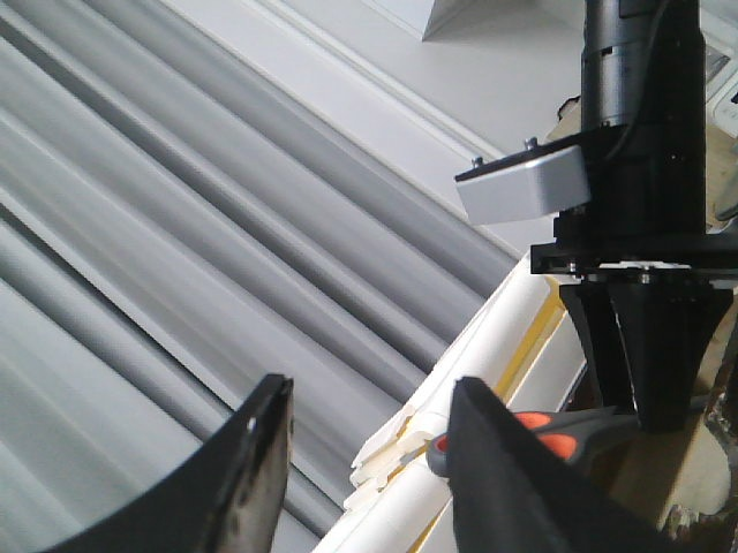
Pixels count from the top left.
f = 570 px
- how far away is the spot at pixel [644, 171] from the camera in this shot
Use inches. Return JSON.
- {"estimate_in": 10.2}
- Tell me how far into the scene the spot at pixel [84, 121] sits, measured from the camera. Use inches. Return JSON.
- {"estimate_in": 41.5}
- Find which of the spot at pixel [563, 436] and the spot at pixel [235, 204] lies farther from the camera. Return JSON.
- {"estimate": "spot at pixel [235, 204]"}
